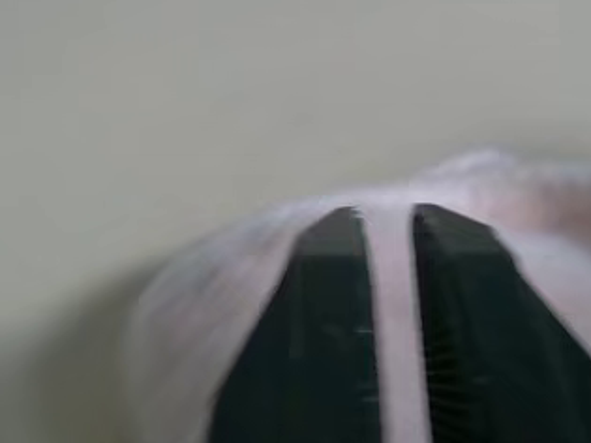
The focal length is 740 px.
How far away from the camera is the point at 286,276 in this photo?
0.257ft

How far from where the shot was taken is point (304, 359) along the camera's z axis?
6.8 centimetres

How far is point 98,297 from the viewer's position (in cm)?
18.9

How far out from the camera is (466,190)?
0.693 ft

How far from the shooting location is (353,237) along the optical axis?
87mm

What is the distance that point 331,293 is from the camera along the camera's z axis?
0.245 feet
